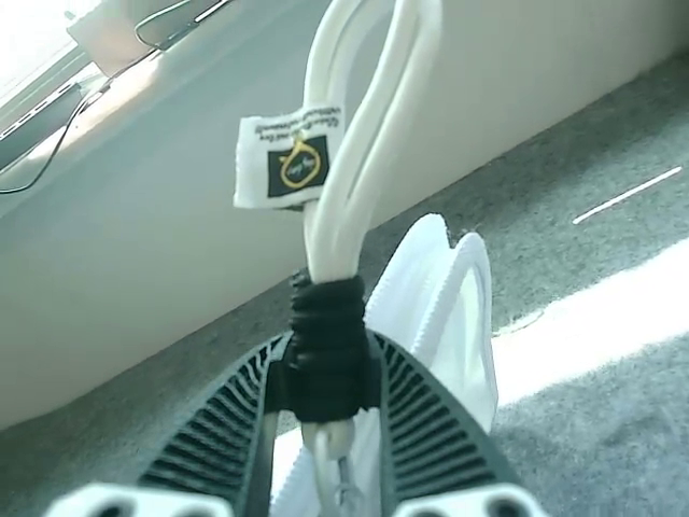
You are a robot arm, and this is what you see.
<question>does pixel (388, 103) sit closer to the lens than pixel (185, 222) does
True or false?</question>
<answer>True.</answer>
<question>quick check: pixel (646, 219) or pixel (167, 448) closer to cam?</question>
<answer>Pixel (167, 448).</answer>
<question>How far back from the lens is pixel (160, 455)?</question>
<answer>8.6 centimeters.</answer>
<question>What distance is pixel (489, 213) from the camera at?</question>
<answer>57.5 centimeters.</answer>
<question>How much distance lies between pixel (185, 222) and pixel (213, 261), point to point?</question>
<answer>8.1 centimeters.</answer>
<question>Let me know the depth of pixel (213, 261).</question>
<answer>79.3 centimeters.</answer>
